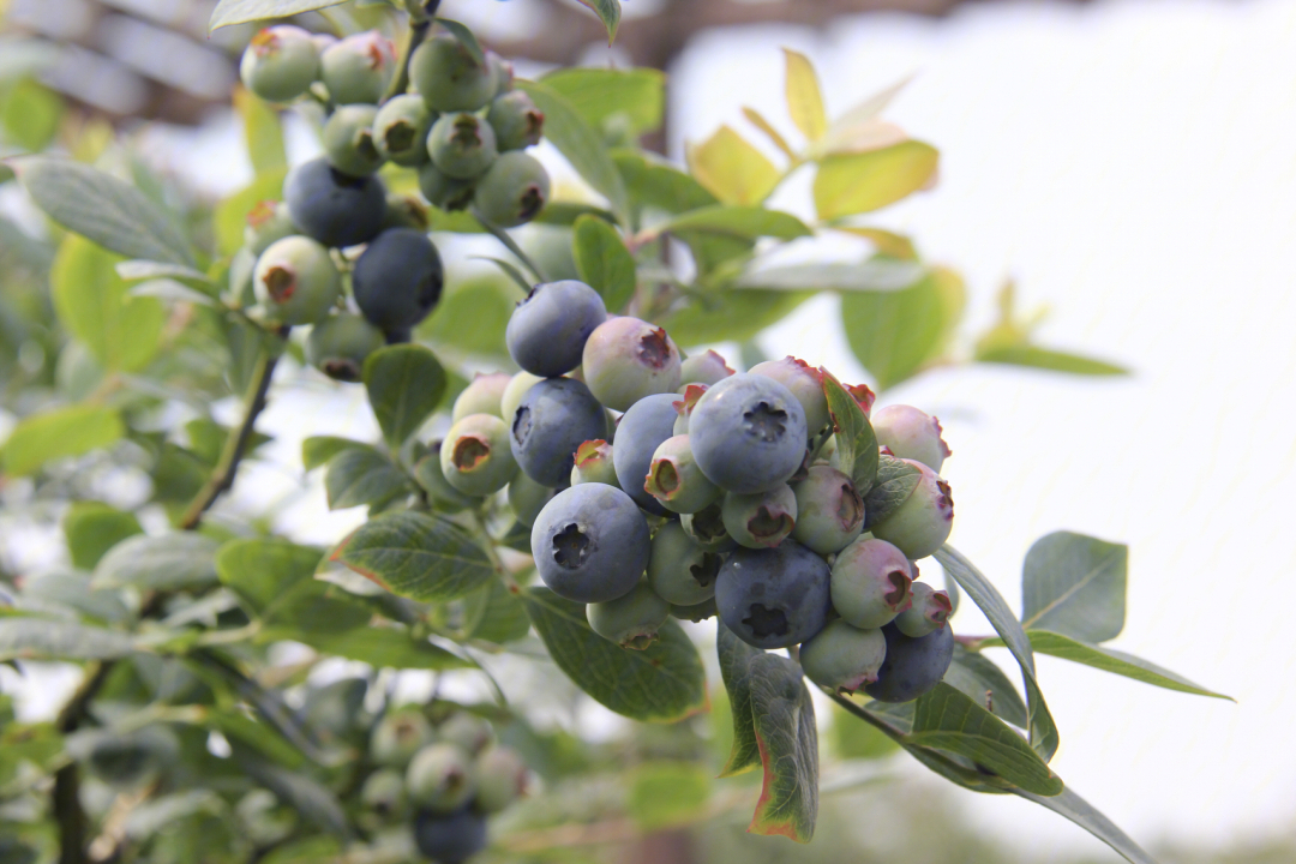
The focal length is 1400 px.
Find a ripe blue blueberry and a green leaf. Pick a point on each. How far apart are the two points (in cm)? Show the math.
Ripe blue blueberry: at (589, 543), depth ≈ 17.6 cm
Green leaf: at (1009, 639), depth ≈ 17.9 cm
Offset in the image plane ≈ 5.5 cm
Depth offset = 17.9 − 17.6 = 0.3 cm
Straight-line distance = √(offset in the image plane² + depth offset²) = √(5.5² + 0.3²) = 5.5 cm
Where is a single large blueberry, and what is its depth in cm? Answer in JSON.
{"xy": [643, 444], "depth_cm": 18.0}
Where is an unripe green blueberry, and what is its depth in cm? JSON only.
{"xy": [921, 517], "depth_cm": 17.9}
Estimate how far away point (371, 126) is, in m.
0.241
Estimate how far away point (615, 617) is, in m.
0.189
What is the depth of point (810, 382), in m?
0.183
